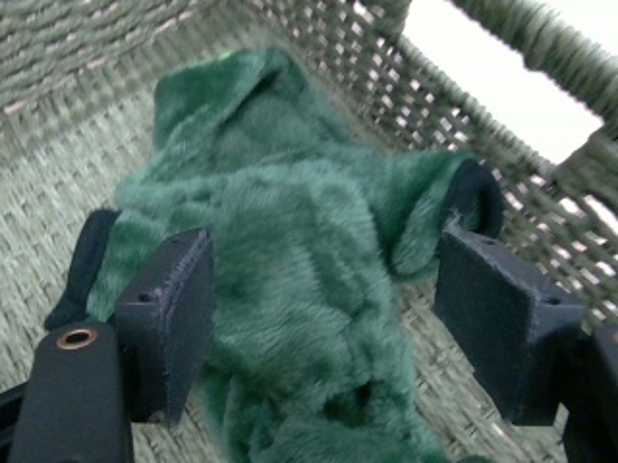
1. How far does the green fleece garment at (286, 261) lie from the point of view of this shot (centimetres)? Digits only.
15.5
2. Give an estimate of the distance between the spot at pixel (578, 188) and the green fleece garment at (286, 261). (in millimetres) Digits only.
105
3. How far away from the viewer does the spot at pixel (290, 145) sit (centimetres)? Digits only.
21.8
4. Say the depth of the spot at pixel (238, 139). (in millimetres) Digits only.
214
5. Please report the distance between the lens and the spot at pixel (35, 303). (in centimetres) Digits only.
20.9
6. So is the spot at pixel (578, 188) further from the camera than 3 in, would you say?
Yes.
